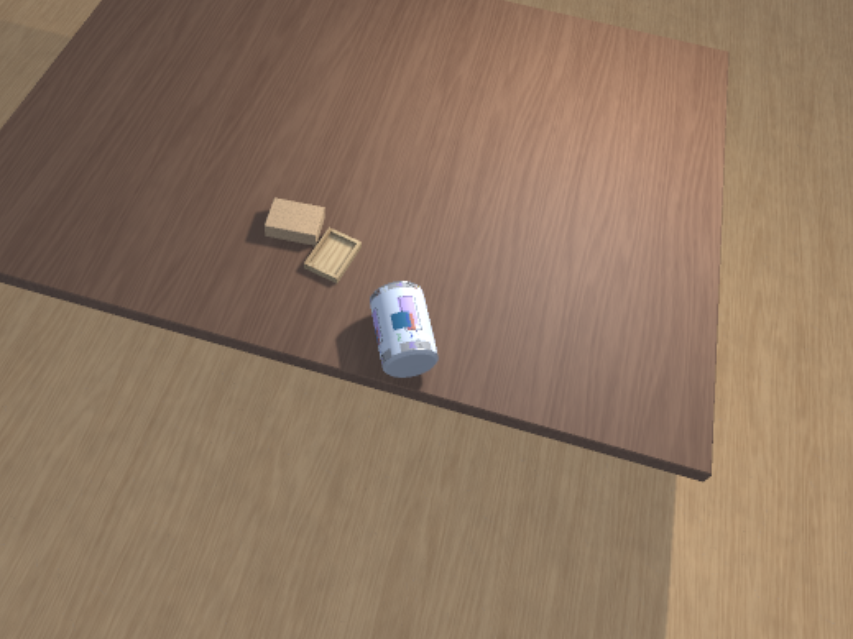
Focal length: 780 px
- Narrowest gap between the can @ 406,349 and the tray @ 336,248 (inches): 2.7
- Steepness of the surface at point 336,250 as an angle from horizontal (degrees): 1
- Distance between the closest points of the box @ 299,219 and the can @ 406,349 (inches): 5.3
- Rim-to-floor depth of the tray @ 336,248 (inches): 0.3
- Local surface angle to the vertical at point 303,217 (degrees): 90
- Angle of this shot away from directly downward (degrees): 30
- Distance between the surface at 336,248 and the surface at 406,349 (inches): 9.0
